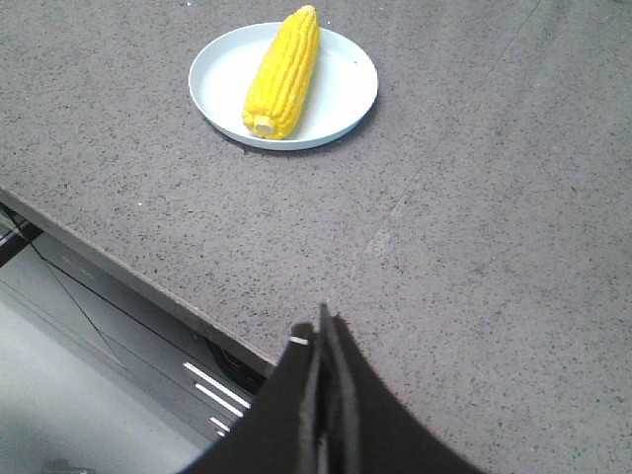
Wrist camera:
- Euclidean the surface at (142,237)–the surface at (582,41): 0.54 m
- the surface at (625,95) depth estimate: 0.52 m
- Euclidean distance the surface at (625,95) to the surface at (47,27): 0.63 m
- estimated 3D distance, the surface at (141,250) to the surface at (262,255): 0.09 m
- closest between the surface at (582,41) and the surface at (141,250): the surface at (141,250)
